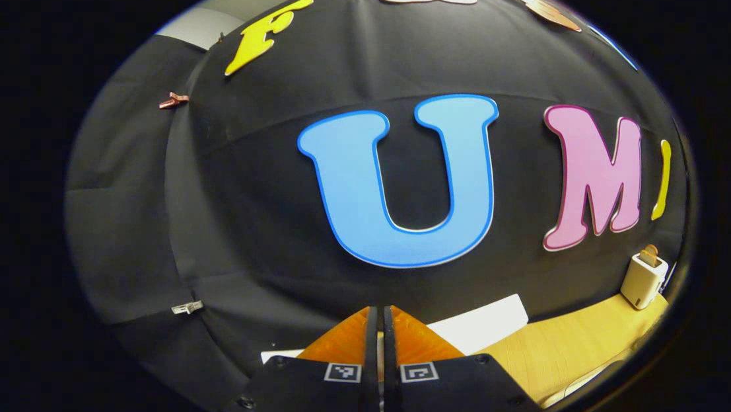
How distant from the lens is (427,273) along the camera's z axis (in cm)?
37.3

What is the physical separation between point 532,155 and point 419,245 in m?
0.265

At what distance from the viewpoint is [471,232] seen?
32.0 cm

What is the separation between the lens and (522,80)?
0.720 ft

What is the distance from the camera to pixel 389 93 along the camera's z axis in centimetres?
29.5

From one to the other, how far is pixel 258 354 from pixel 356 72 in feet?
2.883

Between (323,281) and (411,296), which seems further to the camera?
(323,281)

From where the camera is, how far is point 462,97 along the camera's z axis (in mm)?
263

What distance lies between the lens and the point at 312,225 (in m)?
0.403

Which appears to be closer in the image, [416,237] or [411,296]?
[416,237]

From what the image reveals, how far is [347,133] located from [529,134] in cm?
30.3

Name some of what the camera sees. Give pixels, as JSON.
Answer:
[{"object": "table", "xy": [570, 352]}]

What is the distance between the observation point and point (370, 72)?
292mm

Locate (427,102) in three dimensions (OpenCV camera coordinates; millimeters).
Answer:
(93, -182, 282)

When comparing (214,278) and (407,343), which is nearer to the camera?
(407,343)

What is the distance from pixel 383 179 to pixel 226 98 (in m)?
0.461

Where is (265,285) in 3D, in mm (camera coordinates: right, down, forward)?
(-283, 247, 507)

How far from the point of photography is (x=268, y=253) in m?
0.465
